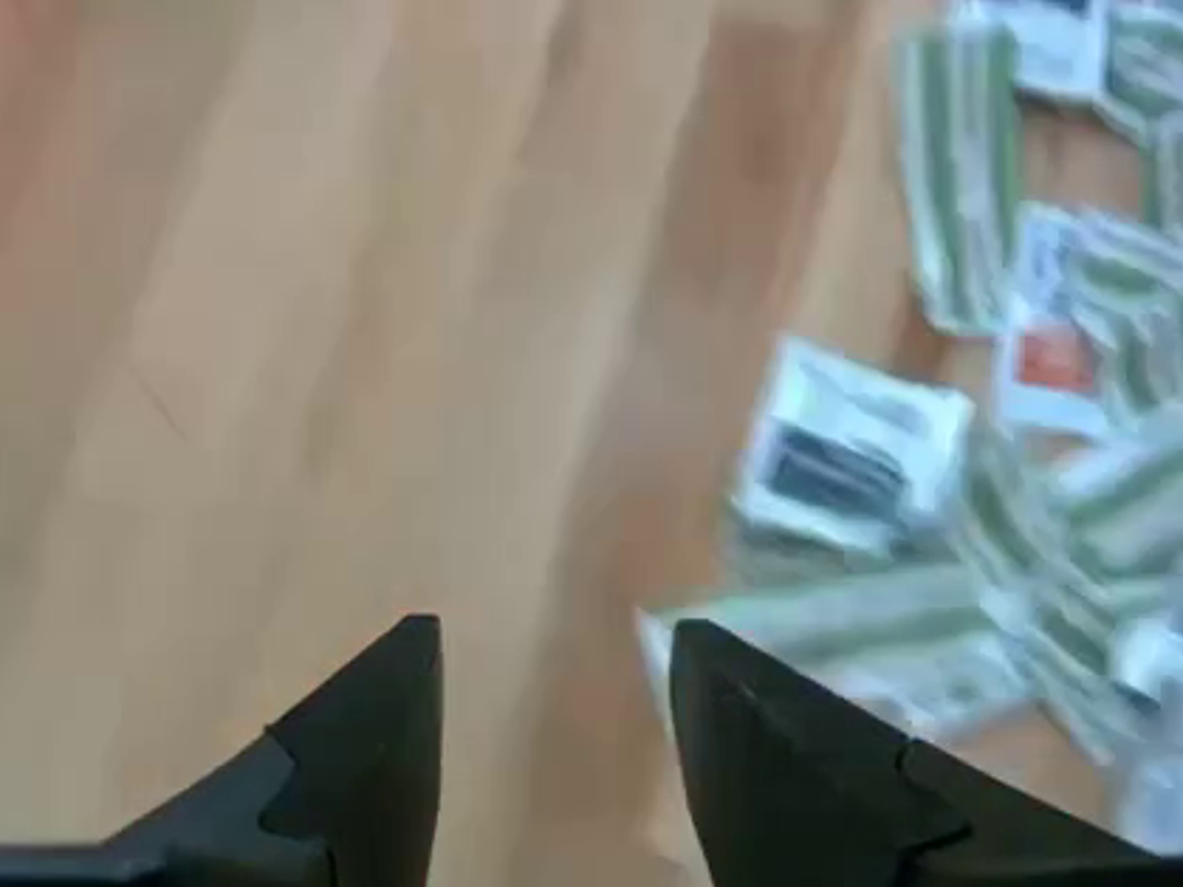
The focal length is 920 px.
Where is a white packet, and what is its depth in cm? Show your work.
Location: (856, 450)
Endpoints: (754, 425), (949, 490)
Apparent span = sqrt((949 - 754)^2 + (490 - 425)^2) = 206 px
Real span: about 5.4 cm
Depth = focal length * real span / apparent span = 920 * 5.4 / 206 = 24.1 cm
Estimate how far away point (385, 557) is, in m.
0.23
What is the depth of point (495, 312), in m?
0.25
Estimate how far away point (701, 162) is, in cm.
25.6
